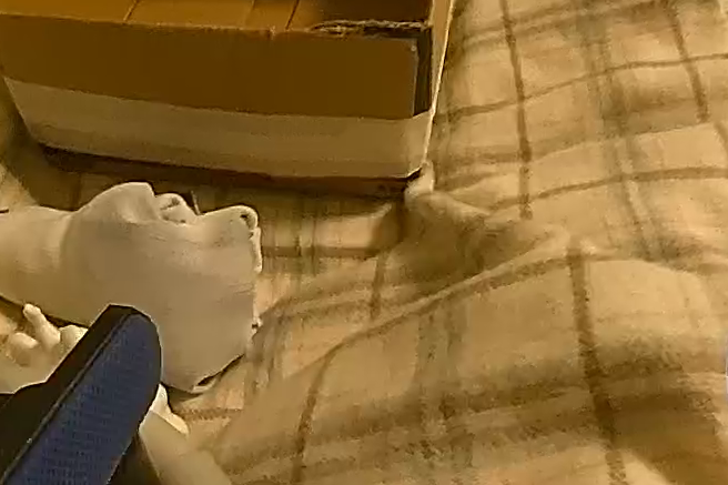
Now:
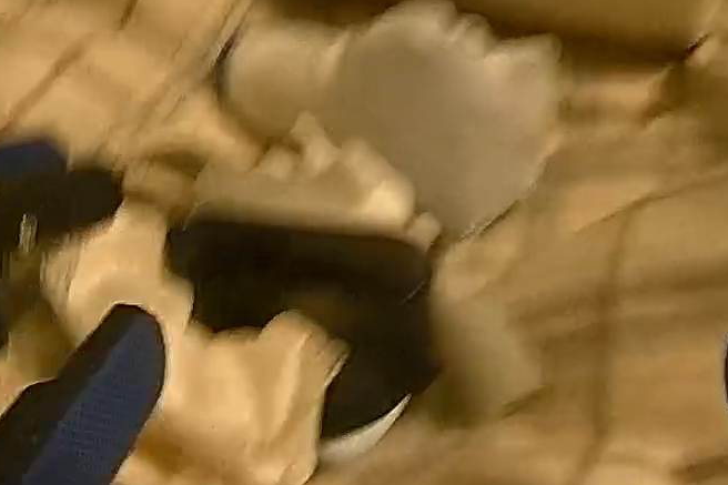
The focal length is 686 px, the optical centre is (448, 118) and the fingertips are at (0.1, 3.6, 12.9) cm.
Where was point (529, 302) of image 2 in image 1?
[236, 453]
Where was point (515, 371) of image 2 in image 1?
out of view
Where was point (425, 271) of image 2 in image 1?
[134, 437]
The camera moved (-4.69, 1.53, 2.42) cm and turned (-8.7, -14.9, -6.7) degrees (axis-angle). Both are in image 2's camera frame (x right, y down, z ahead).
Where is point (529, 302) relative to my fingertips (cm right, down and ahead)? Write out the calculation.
Same point in image 1: (236, 453)
Lens distortion: too large to triangulate
Depth: about 20.1 cm
Right of the camera: about 2.4 cm
Down from the camera: about 5.6 cm
Offset = (right, down, depth) - fingertips = (2.4, 5.6, 20.1) - (0.1, 3.6, 12.9) = (2.3, 2.0, 7.2) cm
If I closed now, would that point be between the fingertips? no
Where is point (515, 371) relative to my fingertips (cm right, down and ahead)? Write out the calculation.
Same point in image 1: out of view, so can't triangulate
Depth: about 17.7 cm
Right of the camera: about 1.8 cm
Down from the camera: about 6.9 cm
Offset = (right, down, depth) - fingertips = (1.8, 6.9, 17.7) - (0.1, 3.6, 12.9) = (1.7, 3.3, 4.8) cm
If I closed now, would that point be between the fingertips? no
